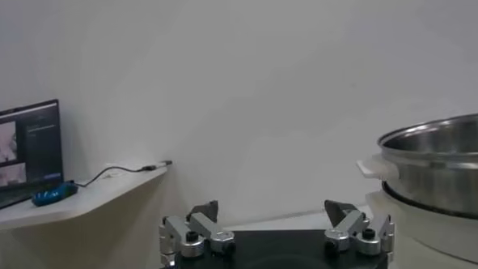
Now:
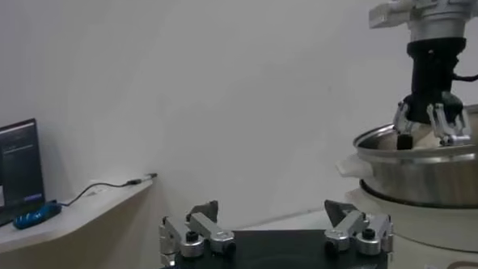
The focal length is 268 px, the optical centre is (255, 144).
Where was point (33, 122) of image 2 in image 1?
[56, 103]
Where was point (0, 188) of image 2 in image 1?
[23, 165]
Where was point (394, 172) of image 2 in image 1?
[422, 175]
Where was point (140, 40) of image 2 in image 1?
[162, 25]
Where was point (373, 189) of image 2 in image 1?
[396, 192]
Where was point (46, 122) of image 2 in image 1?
[68, 104]
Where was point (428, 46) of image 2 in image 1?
moved
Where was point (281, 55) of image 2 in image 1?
[304, 47]
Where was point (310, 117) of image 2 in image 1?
[331, 114]
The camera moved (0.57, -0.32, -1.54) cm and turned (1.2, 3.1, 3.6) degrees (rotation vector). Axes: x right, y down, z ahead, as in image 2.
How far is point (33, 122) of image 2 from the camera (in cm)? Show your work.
Match in image 1: (56, 103)
Lens distortion: small
Without the rotation = (56, 103) rotated by (-1.2, -3.1, -3.6) degrees = (31, 121)
Disparity in x = 31 - 33 = -2 px, too small to triangulate
Depth by eye: about 76.3 cm
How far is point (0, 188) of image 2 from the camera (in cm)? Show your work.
Match in image 1: (23, 165)
Lens distortion: small
Without the rotation = (23, 165) rotated by (-1.2, -3.1, -3.6) degrees = (-2, 188)
Disparity in x = -2 - 0 = -2 px, too small to triangulate
Depth by eye: about 75.4 cm
